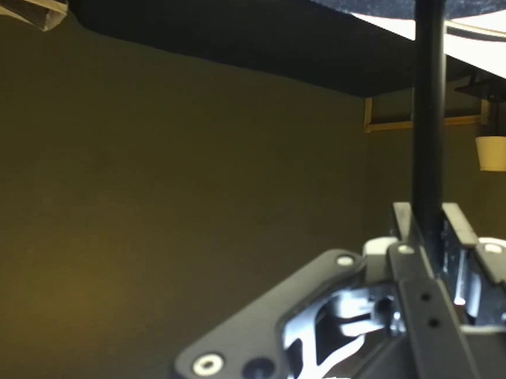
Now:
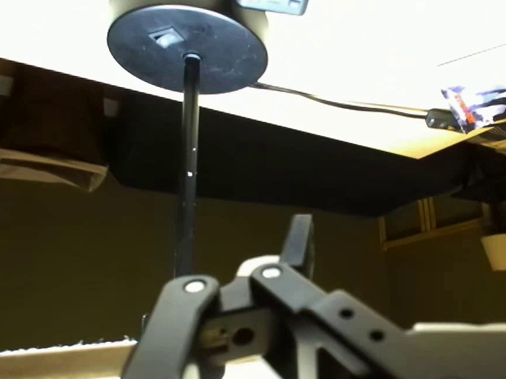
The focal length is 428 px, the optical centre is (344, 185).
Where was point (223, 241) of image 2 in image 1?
[202, 106]
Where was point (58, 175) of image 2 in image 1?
[3, 6]
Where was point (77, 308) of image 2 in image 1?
[41, 164]
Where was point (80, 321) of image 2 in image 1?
[46, 178]
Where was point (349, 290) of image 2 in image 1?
[328, 169]
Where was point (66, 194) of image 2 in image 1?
[15, 30]
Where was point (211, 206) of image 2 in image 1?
[189, 66]
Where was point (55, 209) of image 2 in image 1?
[2, 47]
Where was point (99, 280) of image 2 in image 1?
[64, 136]
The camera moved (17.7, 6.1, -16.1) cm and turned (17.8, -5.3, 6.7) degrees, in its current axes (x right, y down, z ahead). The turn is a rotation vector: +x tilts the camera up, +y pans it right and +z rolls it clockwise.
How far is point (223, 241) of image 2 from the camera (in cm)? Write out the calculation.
Same point in image 1: (202, 106)
Lens distortion: small
With the camera's turn undone = (202, 106) rotated by (-17.8, 5.3, -6.7) degrees = (245, 255)
Parallax in x = 245 - 223 = 22 px
Pixels from centre = 245 - 344 = -99 px
Depth = (focal length × move right - pixels from centre × move ahead) / parallax = (428 × 17.7 - (-99) × (-16.1)) / 22 = (7575.6 - 1593.9) / 22 = 5981.7 / 22 = 271.9 cm
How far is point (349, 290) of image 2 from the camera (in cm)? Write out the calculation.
Same point in image 1: (328, 169)
Lens distortion: small
With the camera's turn undone = (328, 169) rotated by (-17.8, 5.3, -6.7) degrees = (374, 304)
Parallax in x = 374 - 349 = 25 px
Pixels from centre = 374 - 344 = 30 px
Depth = (focal length × move right - pixels from centre × move ahead) / parallax = (428 × 17.7 - 30 × (-16.1)) / 25 = (7575.6 - (-483)) / 25 = 8058.6 / 25 = 322.3 cm
